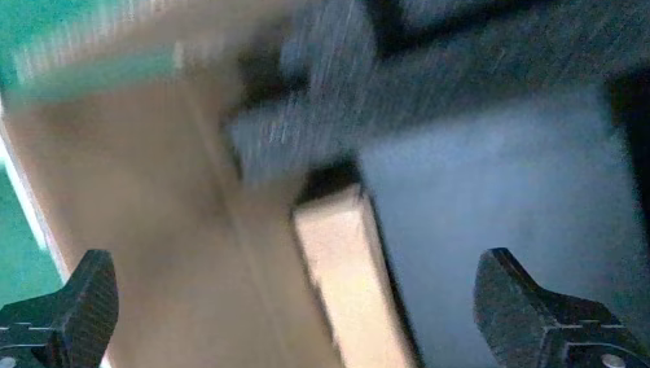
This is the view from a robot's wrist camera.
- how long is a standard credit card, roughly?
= About 8.6 cm
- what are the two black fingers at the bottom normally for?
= They close together to grasp and hold objects.
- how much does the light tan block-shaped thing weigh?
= Can't tell from a photo
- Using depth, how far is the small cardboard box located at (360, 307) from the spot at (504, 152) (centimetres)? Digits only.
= 14.9
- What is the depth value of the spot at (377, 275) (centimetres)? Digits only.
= 42.0
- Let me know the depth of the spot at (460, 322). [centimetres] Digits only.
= 44.0
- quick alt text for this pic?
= Blurry view of brown and dark items between gripper fingers
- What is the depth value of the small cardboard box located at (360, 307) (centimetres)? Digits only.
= 42.7
